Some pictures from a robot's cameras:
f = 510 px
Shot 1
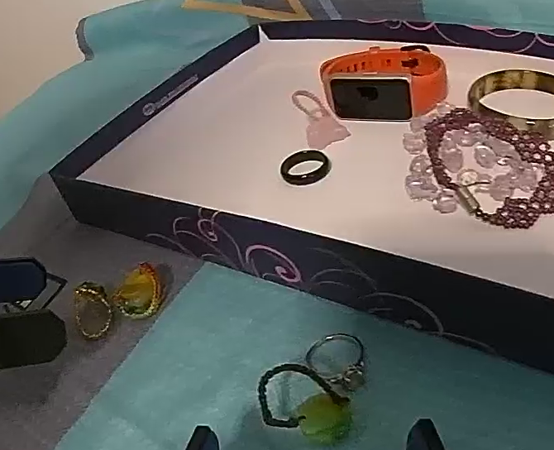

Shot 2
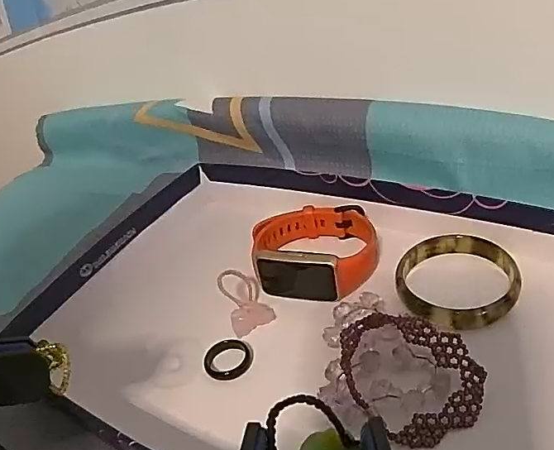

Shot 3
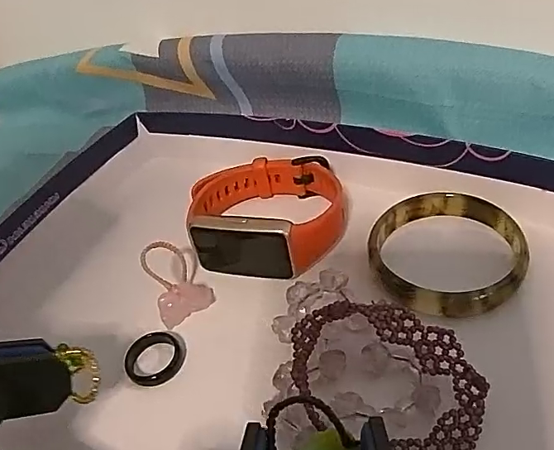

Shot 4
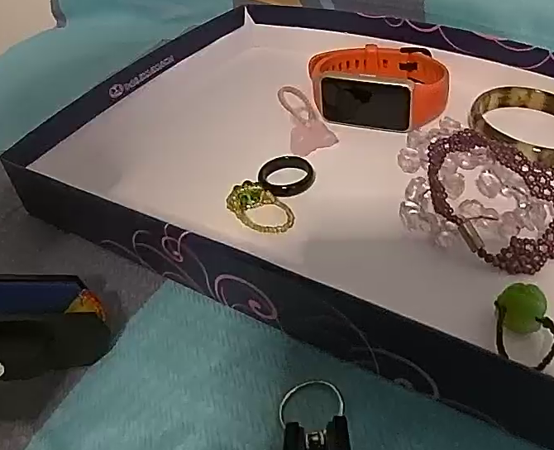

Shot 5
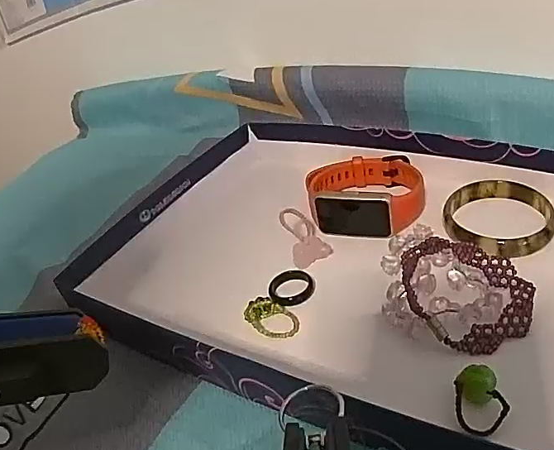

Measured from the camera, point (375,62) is 38.7 cm away.
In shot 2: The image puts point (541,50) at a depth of 26.7 cm.
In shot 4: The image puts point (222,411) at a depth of 13.4 cm.
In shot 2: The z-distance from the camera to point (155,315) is 26.8 cm.
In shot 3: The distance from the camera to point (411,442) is 12.9 cm.
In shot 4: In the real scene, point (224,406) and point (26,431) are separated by 6.6 cm, point to point.
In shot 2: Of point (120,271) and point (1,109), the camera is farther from point (1,109).
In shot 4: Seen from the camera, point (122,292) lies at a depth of 17.5 cm.
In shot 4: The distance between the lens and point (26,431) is 13.6 cm.
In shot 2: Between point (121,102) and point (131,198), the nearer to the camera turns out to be point (131,198).
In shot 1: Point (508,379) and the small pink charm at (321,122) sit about 16.9 cm from each other.
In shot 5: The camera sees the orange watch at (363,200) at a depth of 25.9 cm.
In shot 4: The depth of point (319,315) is 13.1 cm.
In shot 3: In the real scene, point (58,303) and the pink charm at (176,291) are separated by 6.2 cm, point to point.
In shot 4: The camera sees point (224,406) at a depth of 13.5 cm.
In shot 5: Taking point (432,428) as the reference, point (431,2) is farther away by 19.4 cm.
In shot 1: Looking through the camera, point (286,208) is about 21.5 cm away.
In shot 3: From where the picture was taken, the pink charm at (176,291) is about 20.0 cm away.
